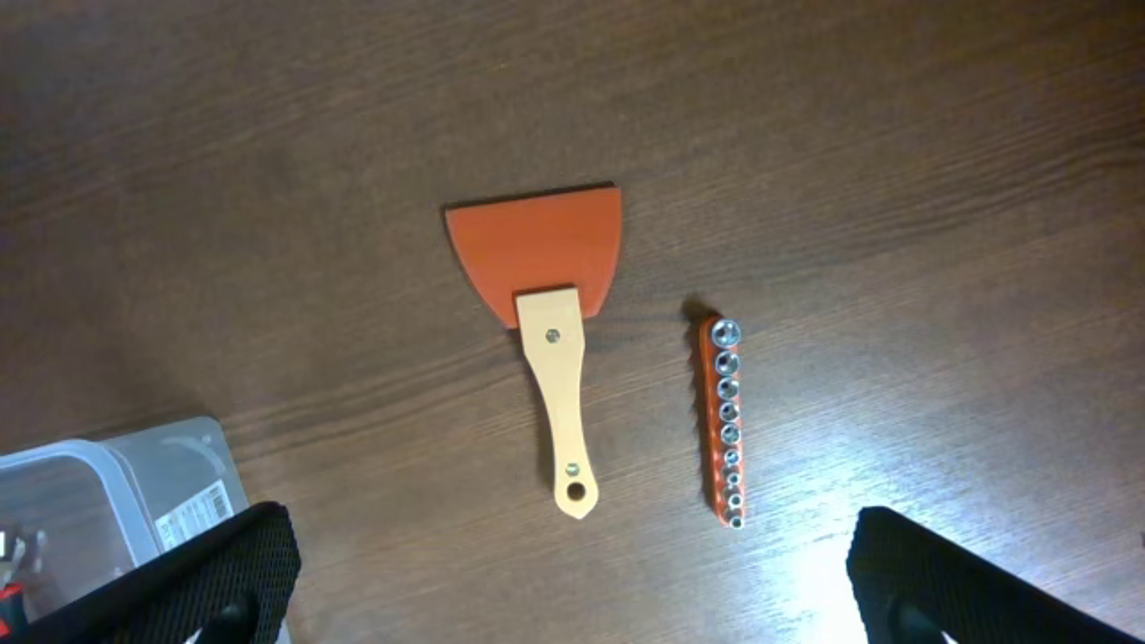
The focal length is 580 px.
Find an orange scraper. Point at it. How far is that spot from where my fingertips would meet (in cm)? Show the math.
Where the fingertips would meet: at (566, 533), depth: about 9.5 cm
Orange scraper: at (539, 242), depth: about 32.4 cm
Forward = object depth - fingertip depth = 32.4 - 9.5 = 22.9 cm
Right of the fingertips: about -1.5 cm
Down from the fingertips: about -7.8 cm
Distance = sqrt(forward^2 + right^2 + down^2) = sqrt(22.9^2 + (-1.5)^2 + (-7.8)^2) = 24.2 cm
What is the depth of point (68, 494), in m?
0.335
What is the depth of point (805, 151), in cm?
33.3
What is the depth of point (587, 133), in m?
0.329
